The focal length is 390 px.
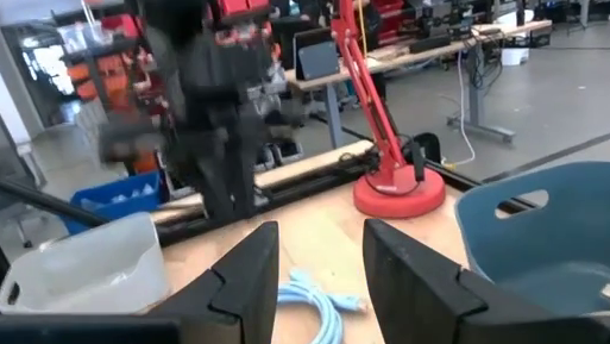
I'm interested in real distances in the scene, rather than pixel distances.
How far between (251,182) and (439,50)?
8.072 feet

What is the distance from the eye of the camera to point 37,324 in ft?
0.110

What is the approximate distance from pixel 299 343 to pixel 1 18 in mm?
5371

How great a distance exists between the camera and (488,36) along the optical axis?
2564 millimetres

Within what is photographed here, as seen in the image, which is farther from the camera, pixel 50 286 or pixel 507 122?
pixel 507 122

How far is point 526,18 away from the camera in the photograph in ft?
9.172

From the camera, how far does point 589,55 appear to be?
4.413 metres

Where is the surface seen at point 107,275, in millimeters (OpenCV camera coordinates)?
(-302, 158, 568)

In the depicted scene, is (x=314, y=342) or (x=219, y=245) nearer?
(x=314, y=342)

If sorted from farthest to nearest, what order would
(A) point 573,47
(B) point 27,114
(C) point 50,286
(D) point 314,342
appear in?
(A) point 573,47 > (B) point 27,114 > (C) point 50,286 > (D) point 314,342

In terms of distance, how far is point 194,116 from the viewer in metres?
0.307

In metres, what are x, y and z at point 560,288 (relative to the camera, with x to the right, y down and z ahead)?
(0.259, 0.119, 0.405)

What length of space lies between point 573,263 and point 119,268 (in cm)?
59.1

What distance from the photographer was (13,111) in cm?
433.3

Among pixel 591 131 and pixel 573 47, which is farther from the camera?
pixel 573 47

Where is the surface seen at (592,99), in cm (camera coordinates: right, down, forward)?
(232.1, -58.8, 322.0)

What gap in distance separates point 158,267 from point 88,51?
2317 millimetres

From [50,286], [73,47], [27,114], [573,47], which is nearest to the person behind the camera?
[50,286]

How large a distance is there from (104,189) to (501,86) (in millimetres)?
3790

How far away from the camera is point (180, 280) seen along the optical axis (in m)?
0.549

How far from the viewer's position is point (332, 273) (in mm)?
504

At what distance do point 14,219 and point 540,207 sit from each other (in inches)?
139.07

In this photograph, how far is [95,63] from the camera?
230.8 cm
